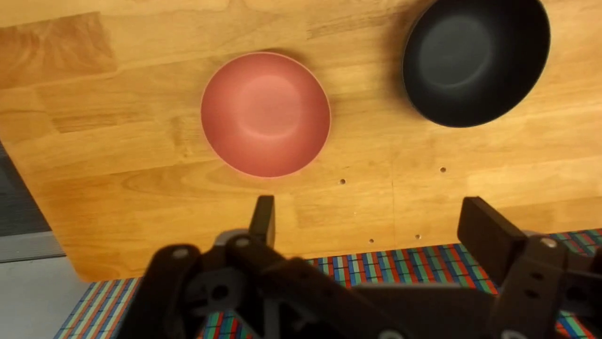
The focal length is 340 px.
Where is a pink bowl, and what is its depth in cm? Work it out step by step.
Location: (264, 102)
Edges: (232, 60), (298, 170)
Apparent size = sqrt((298 - 232)^2 + (170 - 60)^2) = 128 px
Actual size: about 18.6 cm
Depth = focal length * actual size / apparent size = 340 * 18.6 / 128 = 49.4 cm
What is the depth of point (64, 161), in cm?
55.5
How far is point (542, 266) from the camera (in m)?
0.095
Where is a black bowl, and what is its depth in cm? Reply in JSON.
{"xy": [475, 54], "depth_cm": 47.0}
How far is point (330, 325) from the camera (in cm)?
7.4
